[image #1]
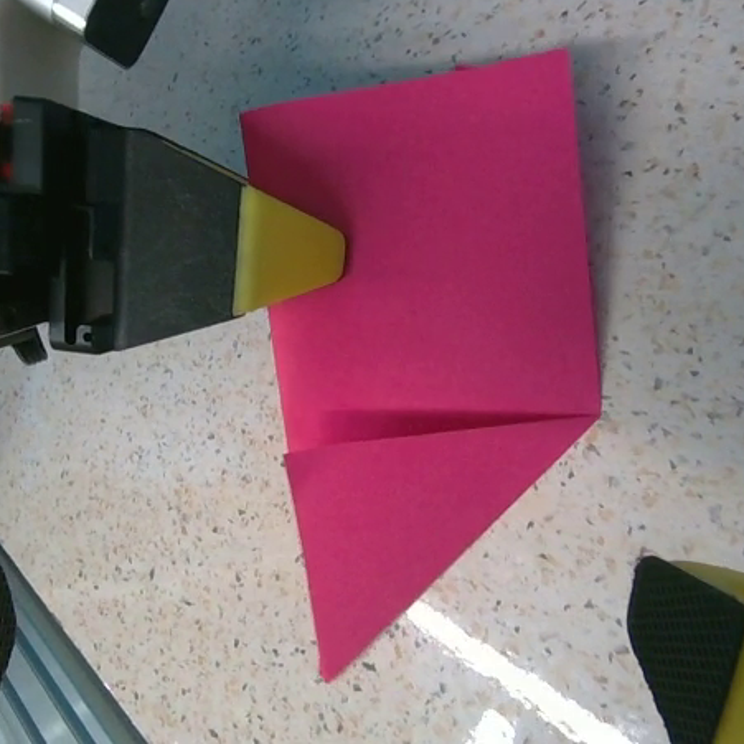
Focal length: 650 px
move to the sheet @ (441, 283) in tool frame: Right 0.036 meters; up 0.006 meters; forward 0.114 meters.
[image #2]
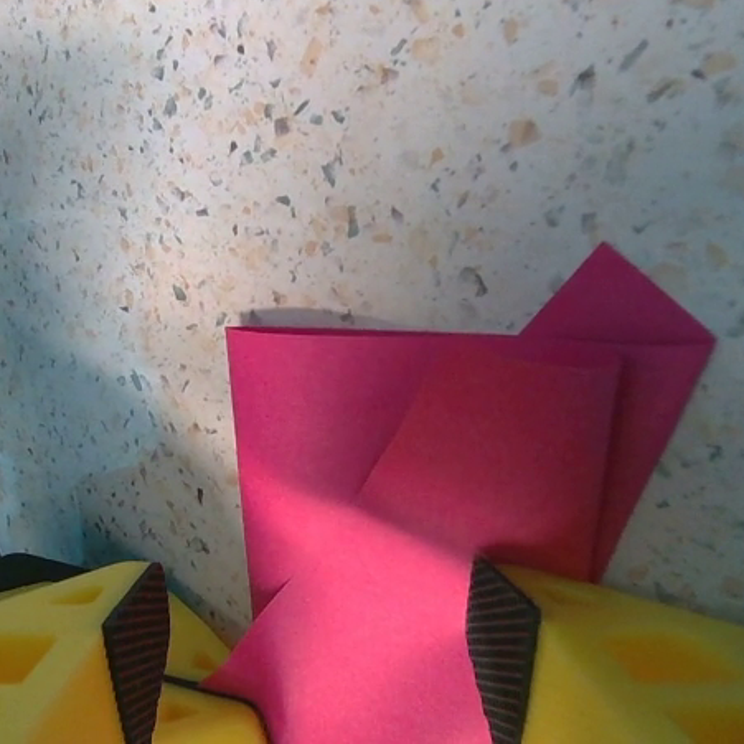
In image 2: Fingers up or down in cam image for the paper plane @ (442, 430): Up.
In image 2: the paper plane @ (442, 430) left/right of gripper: Right.
